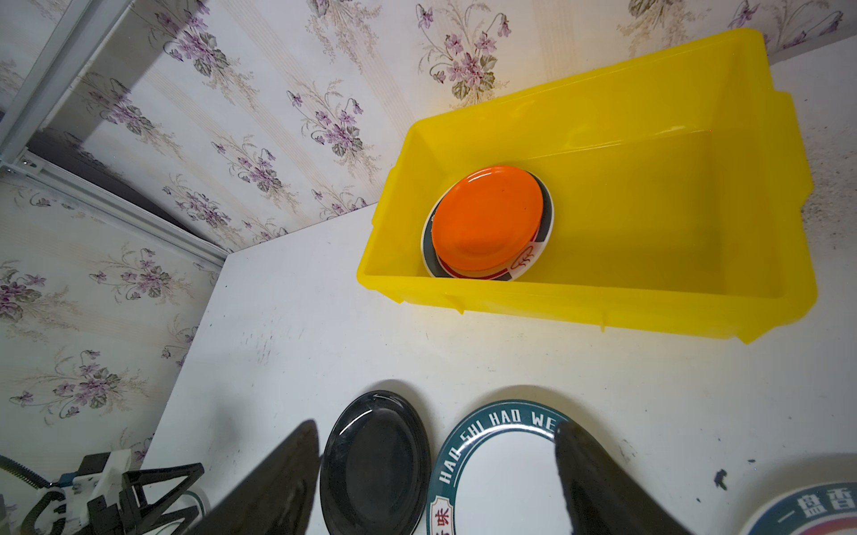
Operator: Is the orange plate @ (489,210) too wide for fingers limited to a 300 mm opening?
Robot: no
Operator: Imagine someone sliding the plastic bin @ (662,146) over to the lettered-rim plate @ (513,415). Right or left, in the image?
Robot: left
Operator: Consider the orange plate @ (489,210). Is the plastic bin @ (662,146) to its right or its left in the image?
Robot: right
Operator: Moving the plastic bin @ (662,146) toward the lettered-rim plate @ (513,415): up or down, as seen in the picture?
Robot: down
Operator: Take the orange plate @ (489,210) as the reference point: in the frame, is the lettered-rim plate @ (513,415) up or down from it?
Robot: down
